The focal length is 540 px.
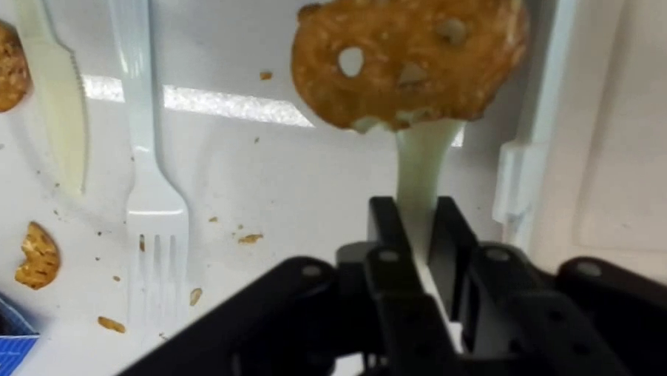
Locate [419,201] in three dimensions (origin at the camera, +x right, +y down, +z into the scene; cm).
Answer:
(2.6, 0.4, 16.7)

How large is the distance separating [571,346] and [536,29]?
141 millimetres

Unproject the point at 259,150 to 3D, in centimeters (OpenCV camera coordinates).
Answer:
(-3.0, -1.5, 22.0)

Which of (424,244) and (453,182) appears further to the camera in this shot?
(453,182)

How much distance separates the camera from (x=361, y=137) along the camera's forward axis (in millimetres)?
218

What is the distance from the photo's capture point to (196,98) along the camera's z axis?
0.694 feet

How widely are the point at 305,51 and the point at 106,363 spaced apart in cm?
20.4

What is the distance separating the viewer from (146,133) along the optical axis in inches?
8.49

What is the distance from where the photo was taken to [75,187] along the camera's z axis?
0.227m

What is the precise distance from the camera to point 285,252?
239 mm

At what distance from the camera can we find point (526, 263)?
0.127 m

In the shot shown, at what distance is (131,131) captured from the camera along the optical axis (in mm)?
216

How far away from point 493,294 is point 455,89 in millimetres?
57

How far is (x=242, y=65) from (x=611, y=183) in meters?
0.153

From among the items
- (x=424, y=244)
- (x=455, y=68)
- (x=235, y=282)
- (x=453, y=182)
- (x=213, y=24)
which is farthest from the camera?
(x=235, y=282)

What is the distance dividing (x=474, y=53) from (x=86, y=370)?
242mm

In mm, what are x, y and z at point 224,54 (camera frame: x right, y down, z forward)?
(-42, -51, 205)

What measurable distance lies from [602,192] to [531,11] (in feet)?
0.259

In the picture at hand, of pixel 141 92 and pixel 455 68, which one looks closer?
pixel 455 68

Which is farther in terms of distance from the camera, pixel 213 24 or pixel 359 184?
pixel 359 184

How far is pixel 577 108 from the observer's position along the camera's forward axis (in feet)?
0.690

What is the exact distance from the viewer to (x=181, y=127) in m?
0.217

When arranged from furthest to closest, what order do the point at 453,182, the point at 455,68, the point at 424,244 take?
the point at 453,182 > the point at 424,244 > the point at 455,68
